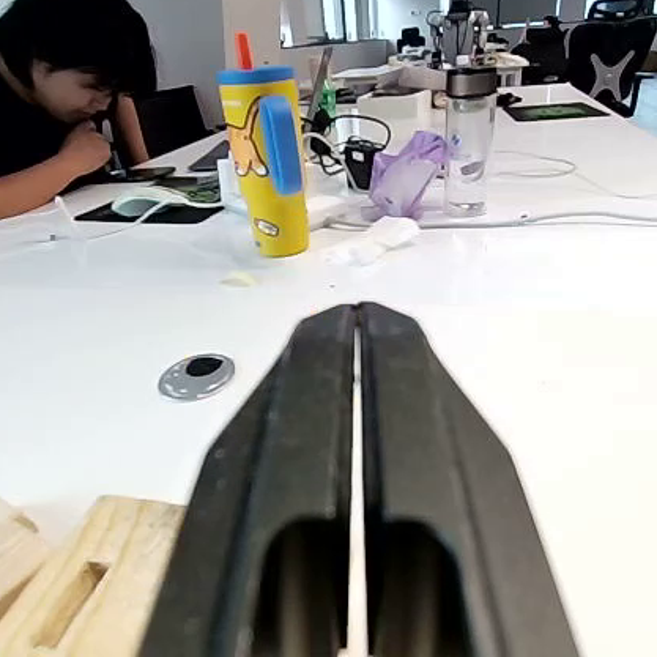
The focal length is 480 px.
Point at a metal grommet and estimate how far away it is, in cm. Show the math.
Location: (197, 377)
Edge pixels: (159, 390), (234, 365)
Size in the image = √((234 - 159)² + (390 - 365)²) = 79 px
True size ≈ 5.2 cm
Depth = focal length × true size / size in the image = 480 × 5.2 / 79 = 31.6 cm
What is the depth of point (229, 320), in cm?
40.2
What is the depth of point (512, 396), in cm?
29.5
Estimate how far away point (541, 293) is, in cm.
39.9
